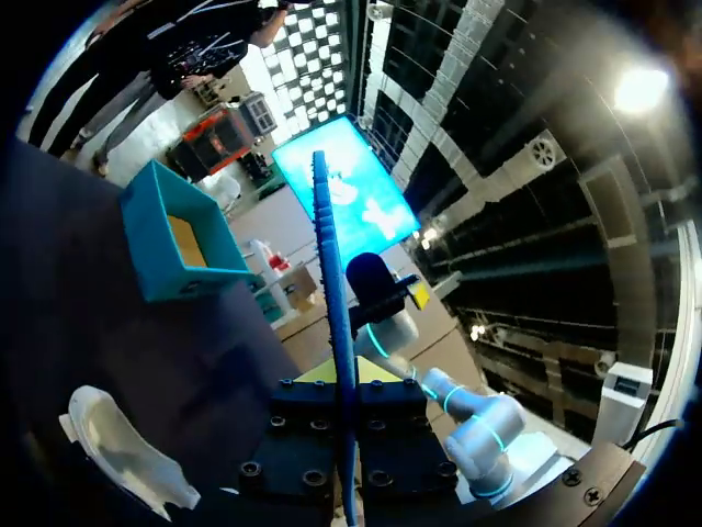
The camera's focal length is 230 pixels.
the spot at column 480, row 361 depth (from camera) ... 6.6 meters.
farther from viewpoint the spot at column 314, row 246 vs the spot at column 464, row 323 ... The spot at column 464, row 323.
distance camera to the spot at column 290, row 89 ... 5.4 meters.
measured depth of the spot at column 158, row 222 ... 0.3 meters.
